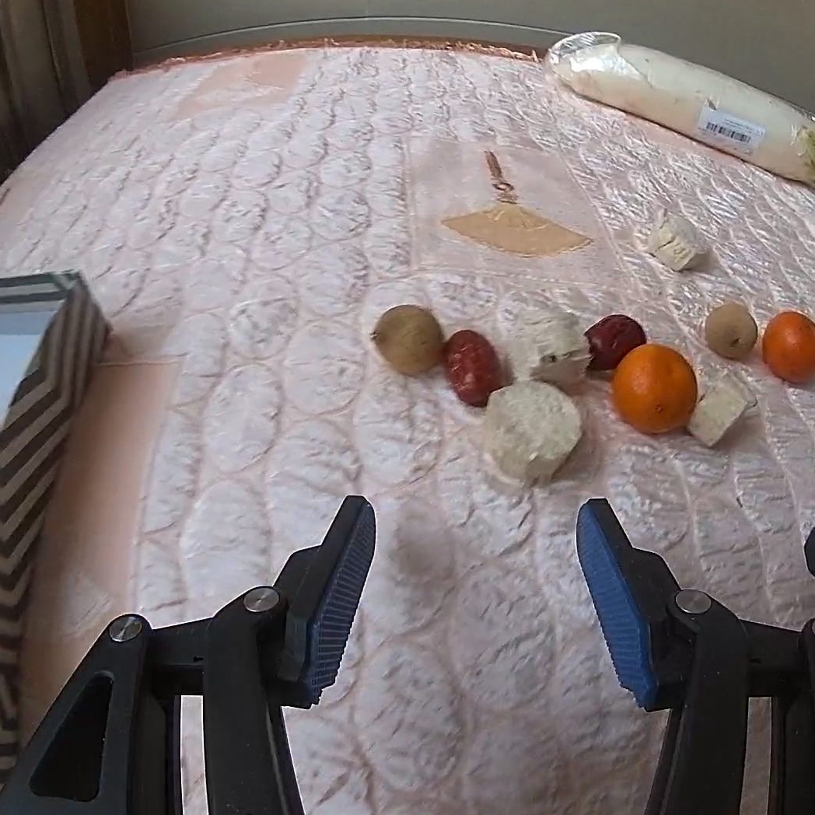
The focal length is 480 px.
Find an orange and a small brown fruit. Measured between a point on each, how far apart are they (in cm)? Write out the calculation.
Orange: pixel (655, 381), depth ~ 15.7 cm
Small brown fruit: pixel (408, 339), depth ~ 16.0 cm
Difference across the image ~ 8.6 cm
Depth difference = 16.0 - 15.7 = 0.3 cm
Straight-line distance = sqrt(difference across the image**2 + depth difference**2) = sqrt(8.6**2 + 0.3**2) = 8.6 cm
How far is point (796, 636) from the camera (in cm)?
6.7
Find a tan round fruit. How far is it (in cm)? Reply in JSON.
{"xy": [728, 328], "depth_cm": 19.1}
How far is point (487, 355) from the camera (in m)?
0.164
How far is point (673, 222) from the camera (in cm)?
22.9
